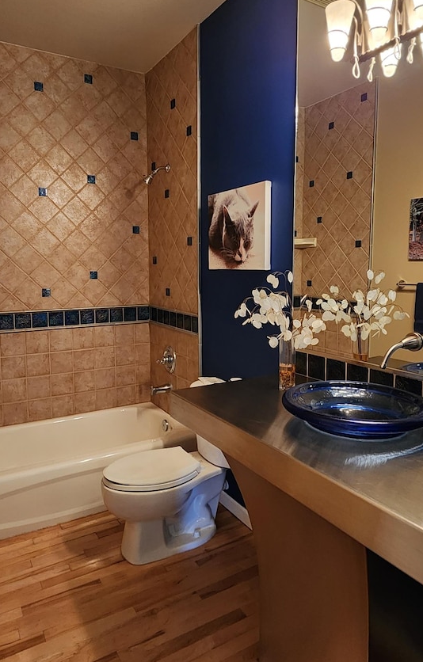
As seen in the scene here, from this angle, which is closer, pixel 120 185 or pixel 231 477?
pixel 231 477

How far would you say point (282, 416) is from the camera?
1391 millimetres

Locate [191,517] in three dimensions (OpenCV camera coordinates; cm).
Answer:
(-10, 95, 236)

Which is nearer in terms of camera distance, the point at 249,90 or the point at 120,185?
the point at 249,90

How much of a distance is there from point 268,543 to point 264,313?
82 centimetres

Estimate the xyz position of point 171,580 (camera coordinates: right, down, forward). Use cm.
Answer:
(-18, 111, 207)

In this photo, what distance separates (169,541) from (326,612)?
117 centimetres

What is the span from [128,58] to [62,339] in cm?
184

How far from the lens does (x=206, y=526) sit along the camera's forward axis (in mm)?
2384

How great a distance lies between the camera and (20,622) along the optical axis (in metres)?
1.84

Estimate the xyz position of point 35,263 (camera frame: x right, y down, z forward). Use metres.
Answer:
(-1.11, -0.43, 2.91)

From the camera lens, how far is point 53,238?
2.95 metres

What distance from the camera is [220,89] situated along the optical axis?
7.80 ft

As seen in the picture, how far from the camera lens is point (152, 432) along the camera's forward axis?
3.14m

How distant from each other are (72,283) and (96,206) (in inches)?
21.1

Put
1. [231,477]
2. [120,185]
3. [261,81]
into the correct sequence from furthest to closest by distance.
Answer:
[120,185], [231,477], [261,81]

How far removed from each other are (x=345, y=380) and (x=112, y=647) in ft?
4.26

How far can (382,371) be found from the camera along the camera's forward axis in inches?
61.1

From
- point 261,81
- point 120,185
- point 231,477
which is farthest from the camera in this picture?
point 120,185

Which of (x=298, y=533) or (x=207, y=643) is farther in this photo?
(x=207, y=643)

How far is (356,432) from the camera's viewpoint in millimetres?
1155

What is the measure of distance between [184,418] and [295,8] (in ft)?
5.57

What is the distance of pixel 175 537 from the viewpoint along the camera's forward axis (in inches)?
90.6
